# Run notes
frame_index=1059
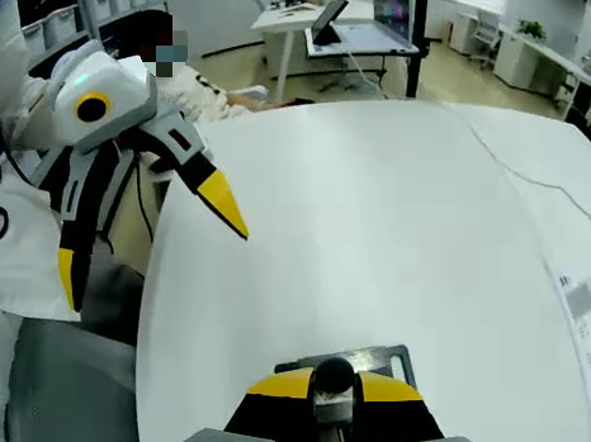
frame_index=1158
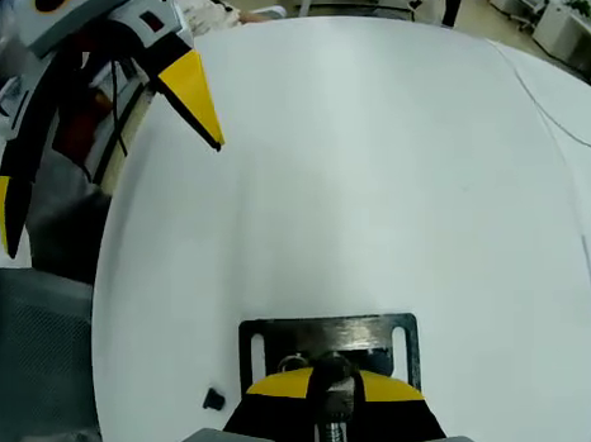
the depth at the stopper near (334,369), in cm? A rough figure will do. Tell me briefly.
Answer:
The distance between the lens and the stopper near (334,369) is 11 centimetres.
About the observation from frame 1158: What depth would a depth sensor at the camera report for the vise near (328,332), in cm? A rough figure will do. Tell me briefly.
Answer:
The vise near (328,332) is at a depth of 15 centimetres.
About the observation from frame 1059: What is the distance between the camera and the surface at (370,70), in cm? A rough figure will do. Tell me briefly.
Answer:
The distance from the camera to the surface at (370,70) is 242 centimetres.
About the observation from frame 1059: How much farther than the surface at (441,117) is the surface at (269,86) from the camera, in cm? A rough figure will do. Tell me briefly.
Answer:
The difference in camera distance, the surface at (269,86) minus the surface at (441,117), is 190 centimetres.
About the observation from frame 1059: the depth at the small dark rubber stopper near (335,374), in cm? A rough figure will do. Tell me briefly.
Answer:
The small dark rubber stopper near (335,374) is at a depth of 11 centimetres.
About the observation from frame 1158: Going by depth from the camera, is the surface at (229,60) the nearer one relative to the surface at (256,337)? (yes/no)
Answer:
No.
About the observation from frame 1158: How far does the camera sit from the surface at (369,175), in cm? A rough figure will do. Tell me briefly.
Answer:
The depth of the surface at (369,175) is 24 centimetres.
